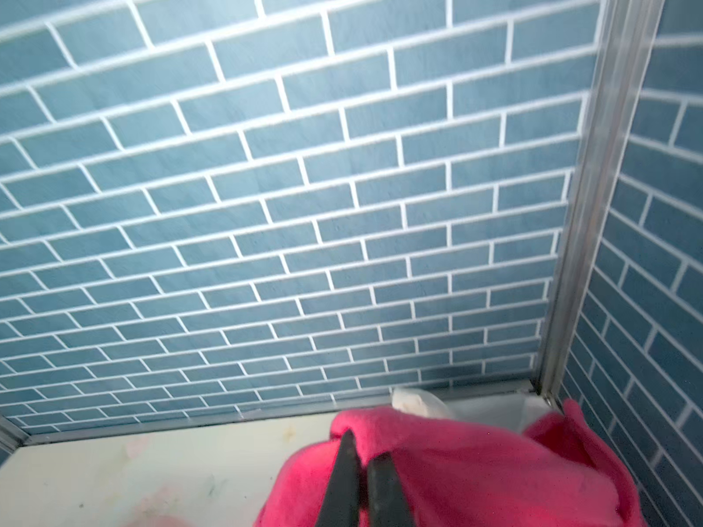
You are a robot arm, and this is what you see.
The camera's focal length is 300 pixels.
- depth reading for the point at (599, 330): 17 inches
- the point at (552, 349) distance to camera: 21 inches
- the point at (190, 390) distance to camera: 25 inches
- depth of the point at (380, 324): 21 inches
- distance to the point at (482, 261) minus distance to the point at (42, 19): 6 inches
- depth of the point at (314, 352): 23 inches
- d(the point at (314, 352), the point at (599, 330)): 19 inches
- distance from the point at (190, 390) to the point at (380, 324): 17 inches
